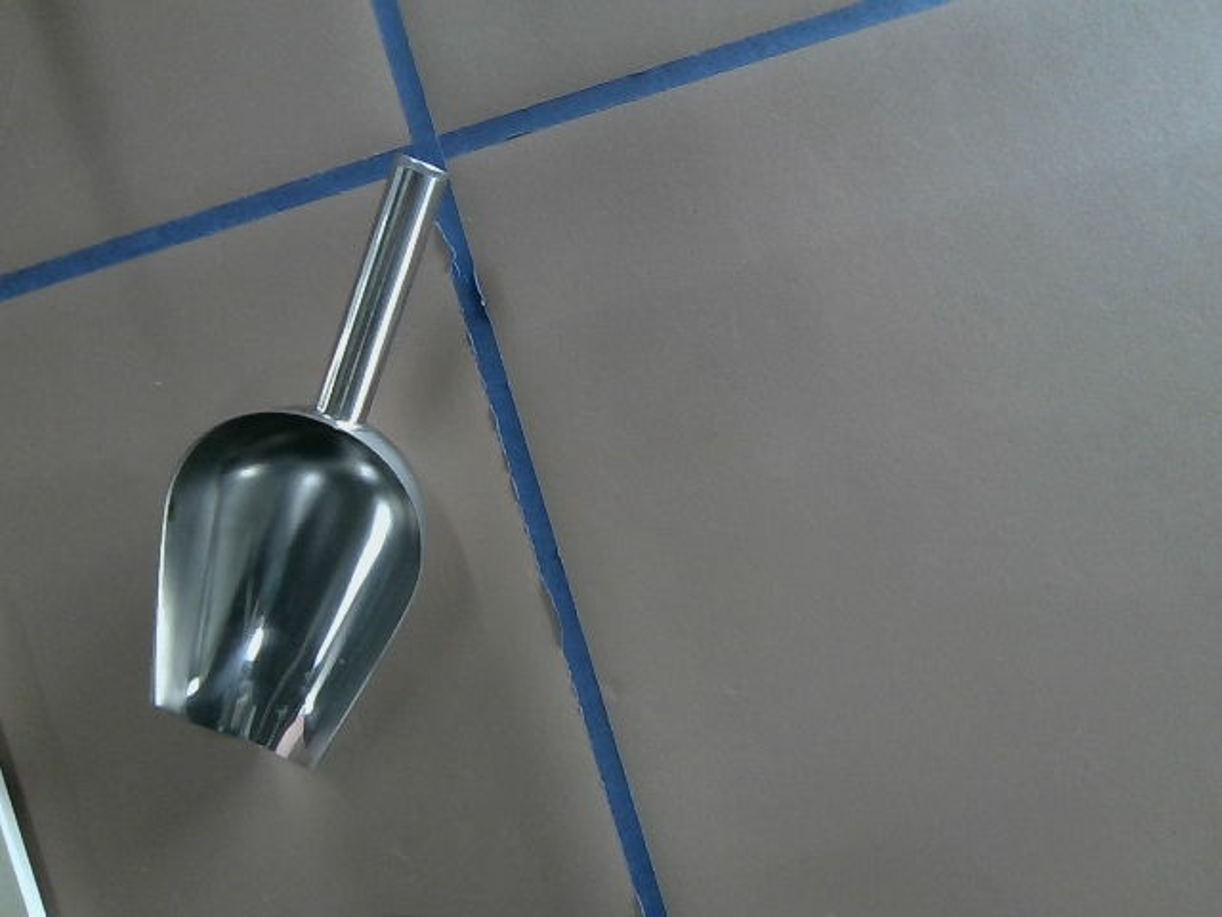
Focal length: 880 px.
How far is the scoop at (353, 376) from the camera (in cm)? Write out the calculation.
Real span ≈ 23.2 cm
Endpoints: (218, 730), (434, 168)
Span in the image = √((434 − 218)² + (730 − 168)²) = 602 px
Depth = focal length × real span / span in the image = 880 × 23.2 / 602 = 33.9 cm
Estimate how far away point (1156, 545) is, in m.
0.351
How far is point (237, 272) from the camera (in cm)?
35.8
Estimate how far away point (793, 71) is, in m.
0.348
